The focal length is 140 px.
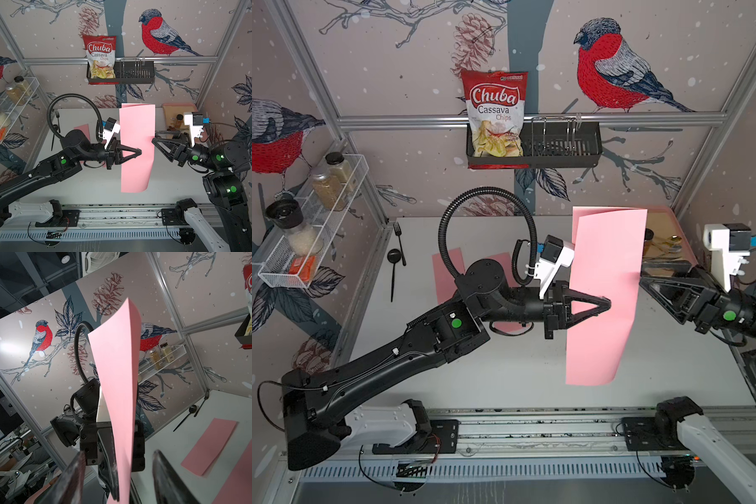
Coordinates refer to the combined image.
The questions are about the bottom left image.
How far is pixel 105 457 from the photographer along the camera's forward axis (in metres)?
0.177

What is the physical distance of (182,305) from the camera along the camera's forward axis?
2.803 ft

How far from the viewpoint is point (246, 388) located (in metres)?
0.791

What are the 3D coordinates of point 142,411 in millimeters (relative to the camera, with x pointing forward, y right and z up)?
(947, 105, -205)

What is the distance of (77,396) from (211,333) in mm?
807

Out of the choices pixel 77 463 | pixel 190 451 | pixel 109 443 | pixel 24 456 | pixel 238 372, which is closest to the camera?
pixel 77 463

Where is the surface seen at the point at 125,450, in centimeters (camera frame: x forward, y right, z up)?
(11.8, -0.1, -5.6)

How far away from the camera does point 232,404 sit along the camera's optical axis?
785 mm

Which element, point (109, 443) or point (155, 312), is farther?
point (155, 312)

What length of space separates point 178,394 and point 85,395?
85.2cm

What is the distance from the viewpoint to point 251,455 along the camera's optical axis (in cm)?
54.4

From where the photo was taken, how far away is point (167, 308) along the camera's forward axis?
90.8cm

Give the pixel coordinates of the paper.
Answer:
(117, 383)

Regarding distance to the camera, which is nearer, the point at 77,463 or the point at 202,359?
the point at 77,463

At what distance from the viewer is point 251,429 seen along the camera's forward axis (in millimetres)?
625

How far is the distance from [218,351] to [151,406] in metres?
0.490

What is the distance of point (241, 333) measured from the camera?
51.7cm

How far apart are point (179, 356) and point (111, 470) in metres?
0.779
